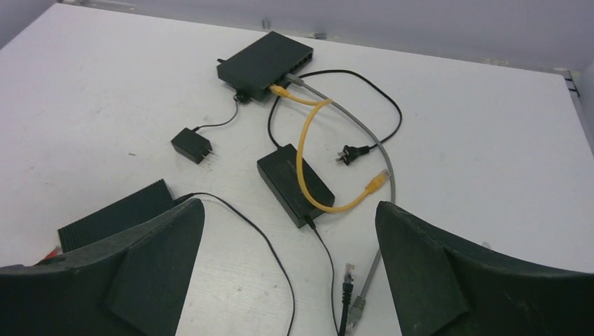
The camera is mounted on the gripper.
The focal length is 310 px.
<question>Counting objects from the left edge of the photo, would the black plug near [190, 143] be counted before the black power lead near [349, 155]?</question>
<answer>Yes.</answer>
<question>If the black plug tows the black power lead behind it, which way is the pair heading in the image, right or left?</question>
<answer>Left.</answer>
